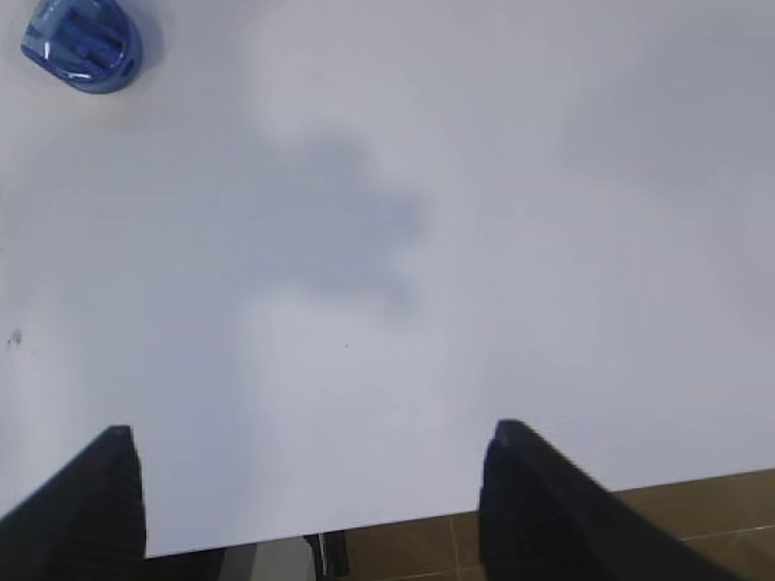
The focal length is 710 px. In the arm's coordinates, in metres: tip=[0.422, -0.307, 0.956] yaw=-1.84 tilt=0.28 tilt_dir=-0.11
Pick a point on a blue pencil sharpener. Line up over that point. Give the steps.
Blue pencil sharpener: pixel (81, 35)
Going straight down, the gripper lands at: (318, 295)
Offset right in the image ≈ -0.087 m
Offset up in the image ≈ 0.098 m
Image right, in the arm's axes = (cos(yaw), sin(yaw)) = (cos(-1.84), sin(-1.84)) = (-0.266, -0.964)
Image up, in the arm's axes = (-sin(yaw), cos(yaw)) = (0.964, -0.266)
Move = offset right · image right + offset up · image up = -0.087 · (-0.266, -0.964) + 0.098 · (0.964, -0.266) = (0.118, 0.058) m
Target = tip + move = (0.422, -0.307) + (0.118, 0.058) = (0.540, -0.249) m
Length of the move = √(0.118² + 0.058²) = 0.131 m
Lined up before moving (within 0.02 m)? 0.131 ≥ 0.02, so no
